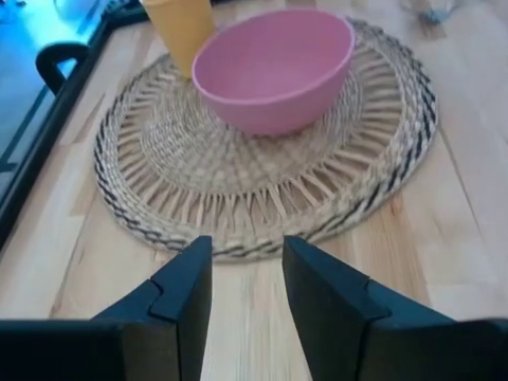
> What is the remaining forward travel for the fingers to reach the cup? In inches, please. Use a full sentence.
Measured along the approach axis, the fingertips are short of the cup by 13.2 inches.
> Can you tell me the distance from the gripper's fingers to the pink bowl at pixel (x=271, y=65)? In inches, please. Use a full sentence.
The pink bowl is located 12.7 inches from the end effector's fingertips.
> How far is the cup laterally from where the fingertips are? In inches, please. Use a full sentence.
Laterally, the cup lies away from the gripper tips by 2.1 inches left.
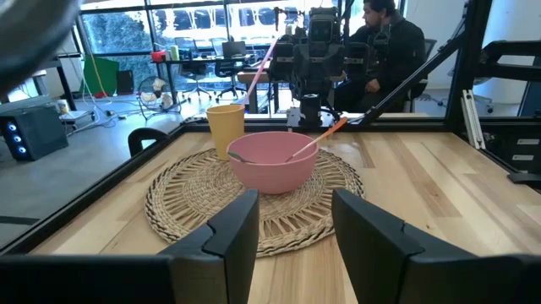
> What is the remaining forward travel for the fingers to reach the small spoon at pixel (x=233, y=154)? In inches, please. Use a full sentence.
Measured along the approach axis, the fingertips are short of the small spoon at pixel (x=233, y=154) by 12.9 inches.
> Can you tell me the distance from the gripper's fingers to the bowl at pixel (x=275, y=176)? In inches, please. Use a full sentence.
The bowl is located 11.5 inches from the end effector's fingertips.
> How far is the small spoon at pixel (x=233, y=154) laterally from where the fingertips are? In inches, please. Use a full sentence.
Laterally, the small spoon at pixel (x=233, y=154) lies away from the gripper tips by 2.9 inches left.
